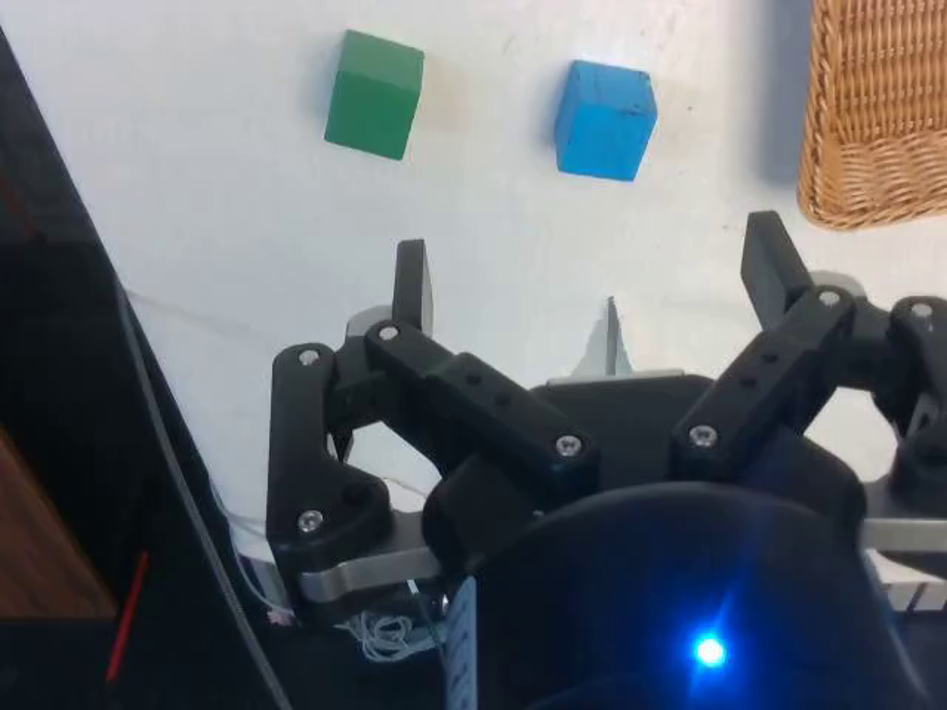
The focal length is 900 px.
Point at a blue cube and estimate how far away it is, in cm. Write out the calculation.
Location: (605, 120)
Opposite edges: (596, 177), (614, 67)
Size in pixels = √((614 - 596)² + (177 - 67)²) = 111 px
True size ≈ 6.7 cm
Distance = focal length × true size / size in pixels = 900 × 6.7 / 111 = 54.3 cm
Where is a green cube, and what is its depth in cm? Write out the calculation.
Location: (373, 96)
Opposite edges: (360, 149), (388, 40)
Size in pixels = √((388 - 360)² + (149 - 40)²) = 113 px
True size ≈ 6.8 cm
Distance = focal length × true size / size in pixels = 900 × 6.8 / 113 = 54.2 cm
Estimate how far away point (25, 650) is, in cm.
151.0
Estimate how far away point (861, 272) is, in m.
0.68
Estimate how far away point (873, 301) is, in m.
0.70
